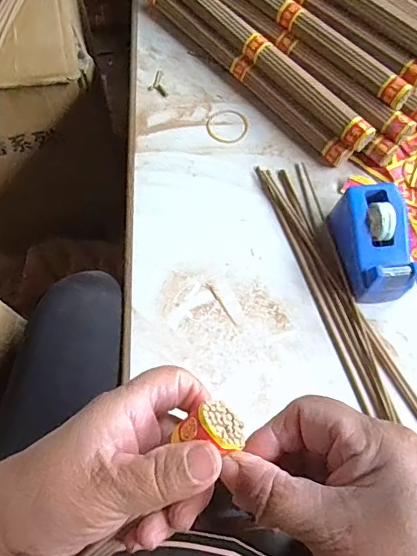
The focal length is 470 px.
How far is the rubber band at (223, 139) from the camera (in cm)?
51.3
